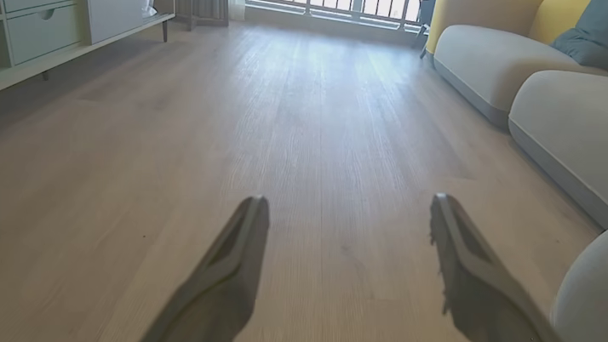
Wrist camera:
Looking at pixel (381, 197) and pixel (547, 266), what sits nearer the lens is pixel (547, 266).
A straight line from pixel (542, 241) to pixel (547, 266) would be 106 mm long.
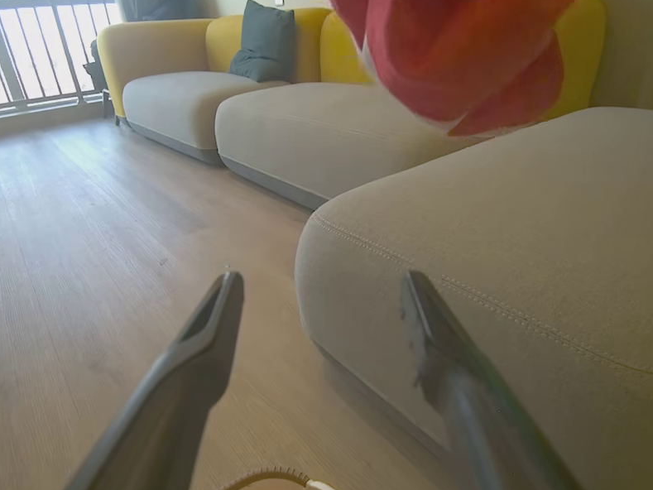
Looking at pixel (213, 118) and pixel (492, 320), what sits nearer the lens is pixel (492, 320).
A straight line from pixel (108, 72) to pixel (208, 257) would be 1834 mm long.
